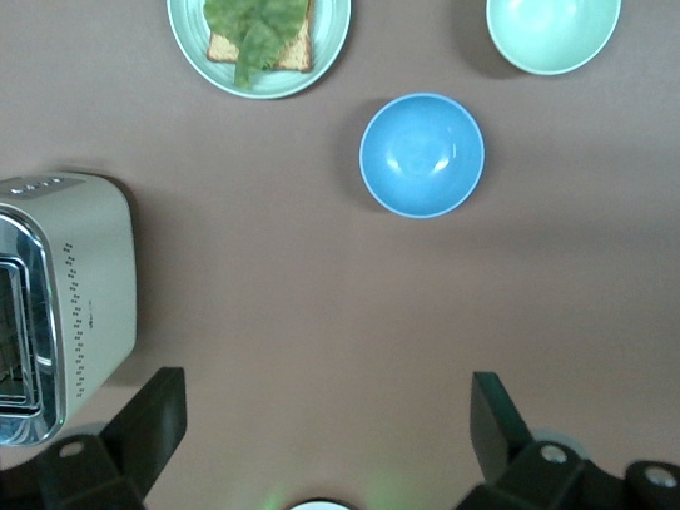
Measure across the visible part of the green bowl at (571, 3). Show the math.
Real size ~ 13.4 cm
Edges: (487, 3), (620, 3)
Size in pixels = 620 - 487 = 133 px
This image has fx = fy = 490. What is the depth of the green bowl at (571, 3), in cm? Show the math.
Depth = focal length * real size / size in pixels = 490 * 13.4 / 133 = 49.4 cm
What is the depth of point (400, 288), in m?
0.62
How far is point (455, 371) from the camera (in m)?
0.65
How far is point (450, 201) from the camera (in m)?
0.54
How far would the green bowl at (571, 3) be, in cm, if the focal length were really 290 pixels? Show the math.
Depth = focal length * real size / size in pixels = 290 * 13.4 / 133 = 29.2 cm
